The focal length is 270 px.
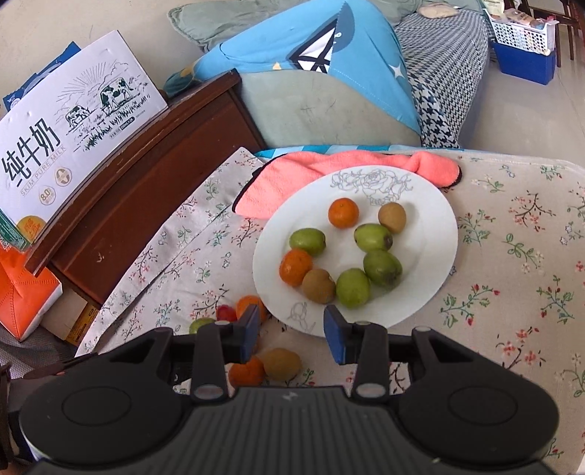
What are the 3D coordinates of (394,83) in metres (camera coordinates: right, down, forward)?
(0.137, -0.208, 0.311)

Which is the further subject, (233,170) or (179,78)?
(179,78)

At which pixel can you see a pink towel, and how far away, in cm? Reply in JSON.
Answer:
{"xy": [292, 177], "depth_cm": 36.4}

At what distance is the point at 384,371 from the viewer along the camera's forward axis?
64 millimetres

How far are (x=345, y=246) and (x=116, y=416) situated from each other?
247 millimetres

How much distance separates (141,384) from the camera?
0.171 ft

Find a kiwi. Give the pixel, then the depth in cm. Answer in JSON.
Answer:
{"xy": [282, 364], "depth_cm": 19.5}

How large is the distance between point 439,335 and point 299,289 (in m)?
0.18

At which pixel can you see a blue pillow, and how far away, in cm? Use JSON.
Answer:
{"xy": [312, 46], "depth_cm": 32.3}

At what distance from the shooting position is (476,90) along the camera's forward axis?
2.336ft

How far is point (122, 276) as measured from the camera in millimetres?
393

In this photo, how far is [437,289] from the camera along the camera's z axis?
187 millimetres

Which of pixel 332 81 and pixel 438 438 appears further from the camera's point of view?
pixel 332 81

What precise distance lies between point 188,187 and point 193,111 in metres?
0.14

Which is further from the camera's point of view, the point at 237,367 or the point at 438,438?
the point at 237,367

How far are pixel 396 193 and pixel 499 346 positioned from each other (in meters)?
0.19

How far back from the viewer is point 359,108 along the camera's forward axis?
0.37 metres

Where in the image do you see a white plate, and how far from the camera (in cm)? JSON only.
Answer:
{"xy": [434, 227], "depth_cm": 22.9}

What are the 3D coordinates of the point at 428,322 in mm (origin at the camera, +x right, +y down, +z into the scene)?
(105, 65, 187)

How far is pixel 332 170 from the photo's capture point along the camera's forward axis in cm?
34.2

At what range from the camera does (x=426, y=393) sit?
5.1 cm

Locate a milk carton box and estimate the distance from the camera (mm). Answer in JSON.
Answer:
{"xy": [71, 120], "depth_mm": 311}
